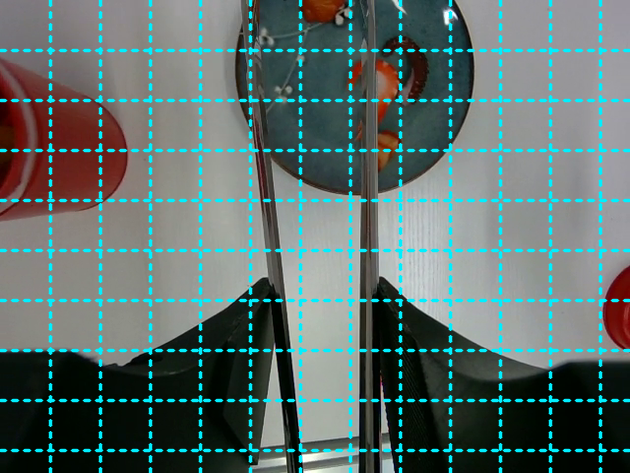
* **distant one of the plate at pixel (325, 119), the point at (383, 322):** plate at pixel (325, 119)
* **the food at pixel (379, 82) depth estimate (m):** 0.346
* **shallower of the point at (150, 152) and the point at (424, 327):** point at (424, 327)
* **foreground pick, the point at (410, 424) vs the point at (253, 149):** point at (410, 424)
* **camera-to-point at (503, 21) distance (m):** 0.364
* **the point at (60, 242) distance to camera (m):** 0.351
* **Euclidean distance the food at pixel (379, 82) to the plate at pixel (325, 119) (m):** 0.058
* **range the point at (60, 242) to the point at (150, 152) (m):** 0.118
